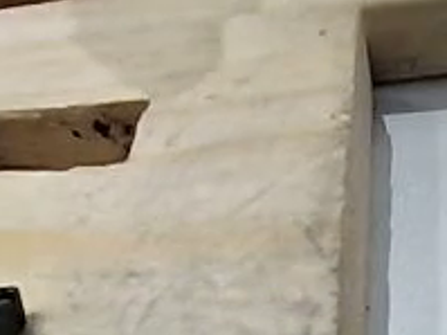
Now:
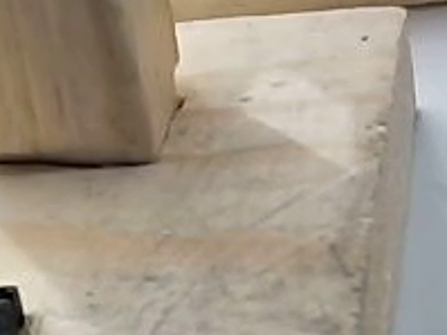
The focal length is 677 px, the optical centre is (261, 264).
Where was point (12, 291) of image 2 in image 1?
on the gripper
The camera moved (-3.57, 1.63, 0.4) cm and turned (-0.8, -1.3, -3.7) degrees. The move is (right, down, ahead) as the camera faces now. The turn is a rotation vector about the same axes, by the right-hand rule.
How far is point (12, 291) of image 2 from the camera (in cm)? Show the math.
Same point in image 1: it moves with the camera, so can't triangulate
Estimated depth ≈ 9.5 cm
